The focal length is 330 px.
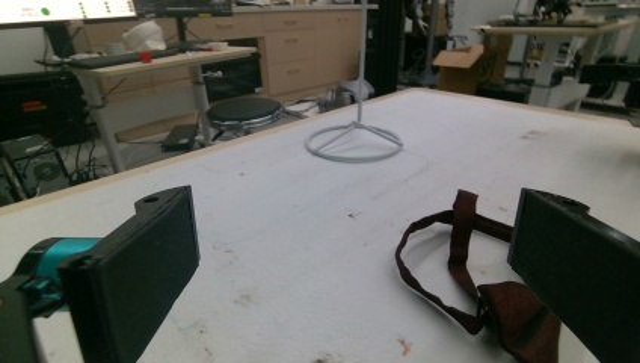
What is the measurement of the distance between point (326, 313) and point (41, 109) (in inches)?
107.44

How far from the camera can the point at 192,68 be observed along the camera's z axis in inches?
74.19

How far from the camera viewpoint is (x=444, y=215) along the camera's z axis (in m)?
0.284

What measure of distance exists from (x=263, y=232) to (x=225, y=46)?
1.666m

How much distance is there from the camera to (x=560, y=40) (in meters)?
1.715

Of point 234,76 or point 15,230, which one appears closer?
point 15,230

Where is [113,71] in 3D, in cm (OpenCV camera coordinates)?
(-74.7, -39.7, 117.7)

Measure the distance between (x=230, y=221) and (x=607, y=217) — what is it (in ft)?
1.141

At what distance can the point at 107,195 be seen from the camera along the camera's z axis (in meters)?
0.357

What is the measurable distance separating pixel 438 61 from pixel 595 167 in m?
2.123

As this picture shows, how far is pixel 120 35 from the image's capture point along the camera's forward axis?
6.854 ft

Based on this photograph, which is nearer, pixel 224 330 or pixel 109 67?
pixel 224 330

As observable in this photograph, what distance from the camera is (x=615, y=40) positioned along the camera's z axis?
8.956 ft

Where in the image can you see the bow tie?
(483, 288)

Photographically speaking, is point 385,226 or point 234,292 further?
point 385,226

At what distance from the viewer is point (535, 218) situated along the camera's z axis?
0.087m

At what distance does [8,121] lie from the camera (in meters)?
2.055

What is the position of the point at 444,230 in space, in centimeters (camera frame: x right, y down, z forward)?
(10.9, 4.3, 28.7)
